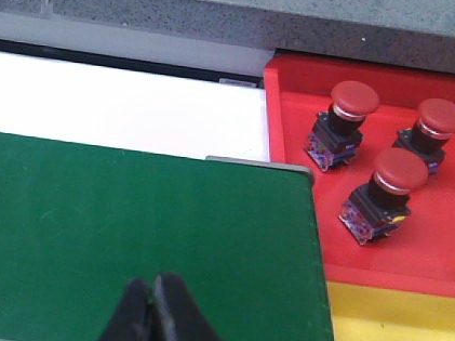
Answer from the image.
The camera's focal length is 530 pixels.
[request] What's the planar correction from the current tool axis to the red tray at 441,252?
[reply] Right 22.7 centimetres / down 13.8 centimetres.
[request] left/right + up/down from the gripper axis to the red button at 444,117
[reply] Right 22.6 centimetres / down 3.6 centimetres.
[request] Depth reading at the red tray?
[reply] 42.7 centimetres.
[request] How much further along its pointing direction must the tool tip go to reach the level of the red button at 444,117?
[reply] 31.3 centimetres.
